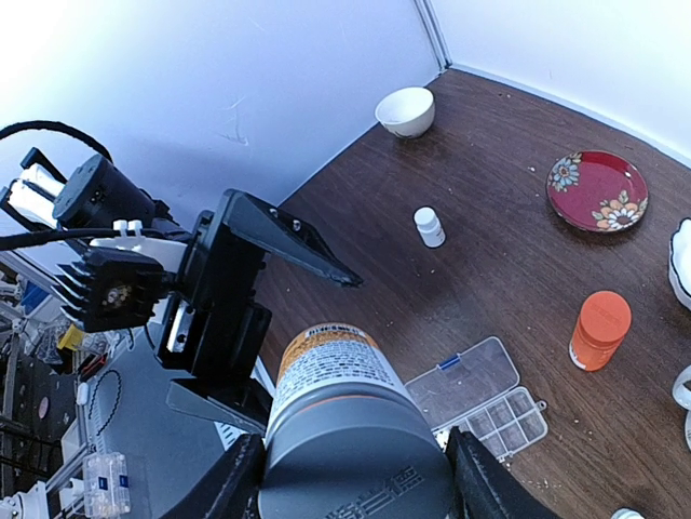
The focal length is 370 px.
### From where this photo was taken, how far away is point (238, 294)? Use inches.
8.7

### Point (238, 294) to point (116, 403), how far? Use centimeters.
69.6

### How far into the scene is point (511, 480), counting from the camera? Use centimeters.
6.3

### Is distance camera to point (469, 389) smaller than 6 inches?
No

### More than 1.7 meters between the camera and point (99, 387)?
No

